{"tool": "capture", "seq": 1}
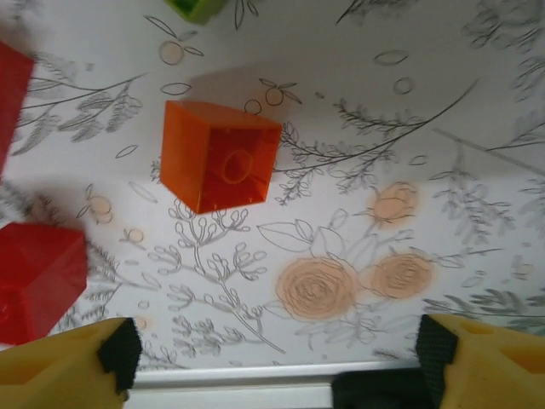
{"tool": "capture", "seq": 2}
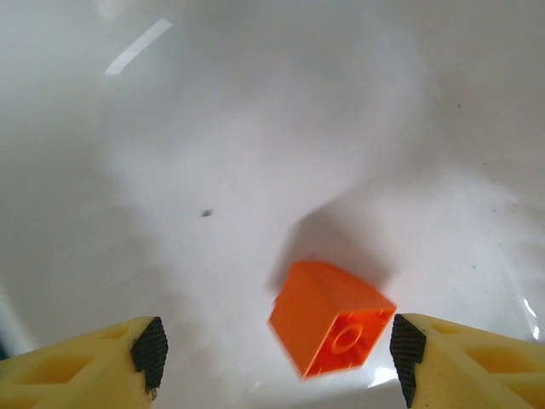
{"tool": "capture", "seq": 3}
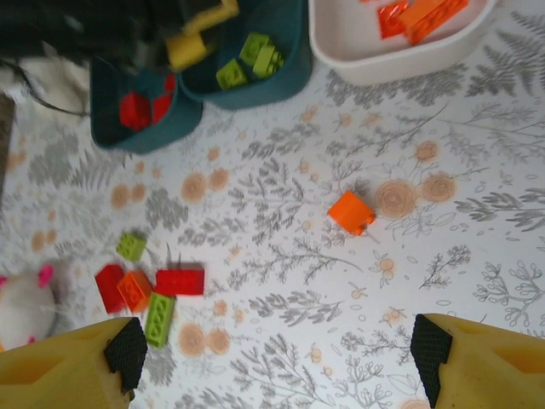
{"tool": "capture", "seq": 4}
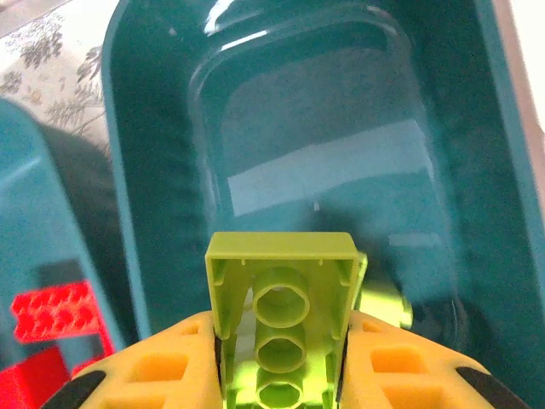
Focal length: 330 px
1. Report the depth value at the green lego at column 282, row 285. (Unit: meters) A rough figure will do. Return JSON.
{"result_m": 0.07}
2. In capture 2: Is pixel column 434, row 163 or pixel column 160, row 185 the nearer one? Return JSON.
{"result": "pixel column 434, row 163"}
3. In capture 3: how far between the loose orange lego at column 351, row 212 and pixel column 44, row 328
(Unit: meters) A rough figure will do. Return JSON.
{"result_m": 0.49}
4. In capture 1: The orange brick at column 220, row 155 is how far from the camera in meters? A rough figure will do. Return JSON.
{"result_m": 0.11}
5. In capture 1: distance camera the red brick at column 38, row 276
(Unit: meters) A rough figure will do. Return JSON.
{"result_m": 0.12}
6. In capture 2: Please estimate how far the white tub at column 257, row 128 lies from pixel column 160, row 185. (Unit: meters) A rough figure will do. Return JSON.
{"result_m": 0.05}
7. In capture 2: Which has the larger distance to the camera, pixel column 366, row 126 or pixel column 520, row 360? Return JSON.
{"result": "pixel column 366, row 126"}
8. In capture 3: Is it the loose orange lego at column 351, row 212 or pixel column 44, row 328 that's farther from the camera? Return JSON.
{"result": "pixel column 44, row 328"}
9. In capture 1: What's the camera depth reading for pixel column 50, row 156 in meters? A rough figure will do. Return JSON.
{"result_m": 0.14}
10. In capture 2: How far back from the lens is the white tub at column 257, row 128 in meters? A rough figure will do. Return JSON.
{"result_m": 0.13}
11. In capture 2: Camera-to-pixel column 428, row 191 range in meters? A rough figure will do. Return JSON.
{"result_m": 0.12}
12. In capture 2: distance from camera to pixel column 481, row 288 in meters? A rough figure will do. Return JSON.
{"result_m": 0.13}
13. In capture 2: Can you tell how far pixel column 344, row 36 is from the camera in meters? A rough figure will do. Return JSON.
{"result_m": 0.12}
